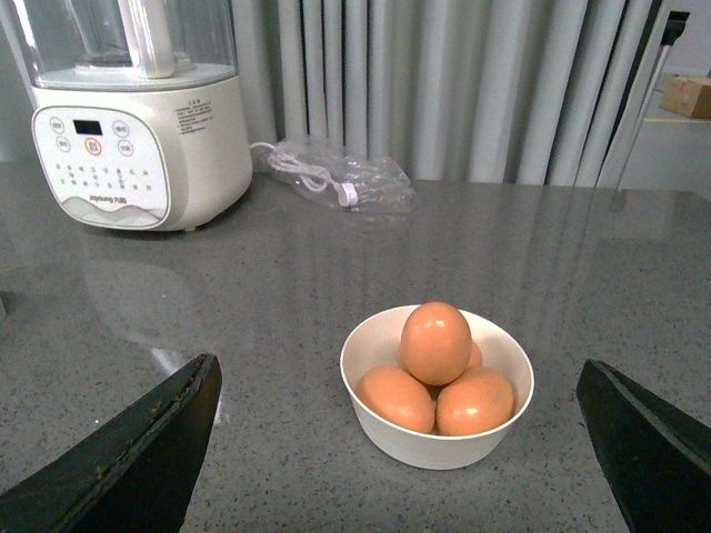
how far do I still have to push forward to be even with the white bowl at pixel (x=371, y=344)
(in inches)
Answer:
About 6.4 inches
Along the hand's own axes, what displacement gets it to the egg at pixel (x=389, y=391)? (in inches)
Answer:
Right: 0.4 inches; down: 4.7 inches; forward: 4.5 inches
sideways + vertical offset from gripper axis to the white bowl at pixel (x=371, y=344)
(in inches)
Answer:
Right: 0.1 inches; down: 4.9 inches
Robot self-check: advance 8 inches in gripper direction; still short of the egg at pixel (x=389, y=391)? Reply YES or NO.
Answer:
NO
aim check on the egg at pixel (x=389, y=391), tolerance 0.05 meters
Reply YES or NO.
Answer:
NO
